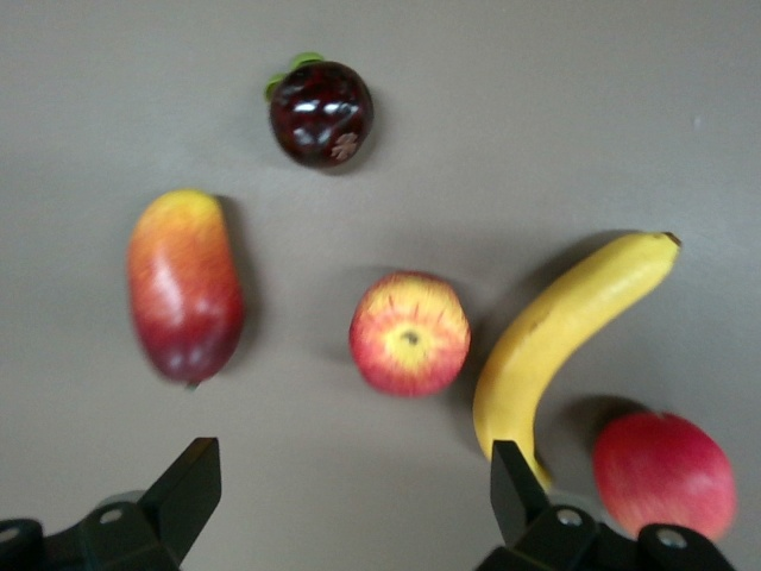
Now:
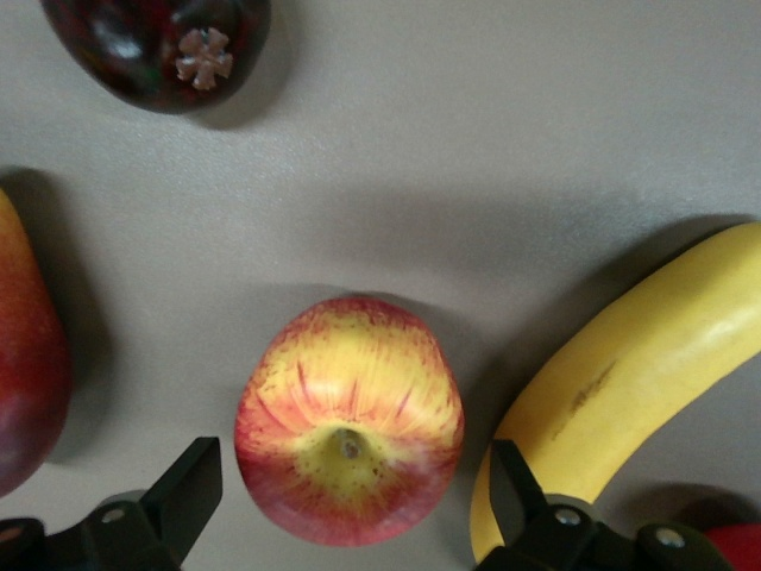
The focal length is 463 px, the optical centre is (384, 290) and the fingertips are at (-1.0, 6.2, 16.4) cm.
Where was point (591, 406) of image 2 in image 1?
[539, 330]
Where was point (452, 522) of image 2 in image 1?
[462, 419]
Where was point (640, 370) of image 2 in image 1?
[566, 311]
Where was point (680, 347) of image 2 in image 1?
[588, 300]
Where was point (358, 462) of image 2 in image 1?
[417, 347]
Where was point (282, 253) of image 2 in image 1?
[366, 248]
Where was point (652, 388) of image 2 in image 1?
[572, 321]
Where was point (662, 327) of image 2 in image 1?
[578, 288]
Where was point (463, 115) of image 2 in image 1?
[471, 171]
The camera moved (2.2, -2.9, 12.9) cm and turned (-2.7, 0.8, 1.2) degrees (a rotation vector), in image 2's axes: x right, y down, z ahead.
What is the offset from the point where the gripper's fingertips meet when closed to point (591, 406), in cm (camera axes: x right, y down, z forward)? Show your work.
Match in image 1: (539, 330)
Lens distortion: small
Corrected for the turn = (539, 330) rotated by (2.7, -0.8, -1.2) degrees = (532, 305)
Disparity in y = 305 - 406 = -101 px
Pixels from centre = 305 - 290 = 15 px
Depth = (focal length * move down - pixels from centre * move ahead) / disparity = (463 * (-2.9) - 15 * 12.9) / (-101) = (-1342.7 - 193.5) / (-101) = -1536.2 / (-101) = 15.2 cm
Right of the camera = (x - centre x) * depth / focal length = (591 - 384) * 15.2 / 463 = 6.8 cm
Down from the camera = (y - centre y) * depth / focal length = (406 - 290) * 15.2 / 463 = 3.8 cm
Offset = (right, down, depth) - fingertips = (6.8, 3.8, 15.2) - (-1.0, 6.2, 16.4) = (7.8, -2.4, -1.2) cm
Would closing now pinch that exact spot? no
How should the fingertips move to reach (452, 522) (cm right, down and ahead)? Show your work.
Match in image 1: (462, 419)
Lens distortion: small
Corrected for the turn = (462, 419) rotated by (2.7, -0.8, -1.2) degrees = (457, 394)
Disparity in y = 394 - 522 = -128 px
Pixels from centre = 394 - 290 = 104 px
Depth = (focal length * move down - pixels from centre * move ahead) / disparity = (463 * (-2.9) - 104 * 12.9) / (-128) = (-1342.7 - 1341.6) / (-128) = -2684.3 / (-128) = 21.0 cm
Right of the camera = (x - centre x) * depth / focal length = (452 - 384) * 21.0 / 463 = 3.1 cm
Down from the camera = (y - centre y) * depth / focal length = (522 - 290) * 21.0 / 463 = 10.5 cm
Offset = (right, down, depth) - fingertips = (3.1, 10.5, 21.0) - (-1.0, 6.2, 16.4) = (4.1, 4.3, 4.6) cm
Would closing now pinch that exact spot? no
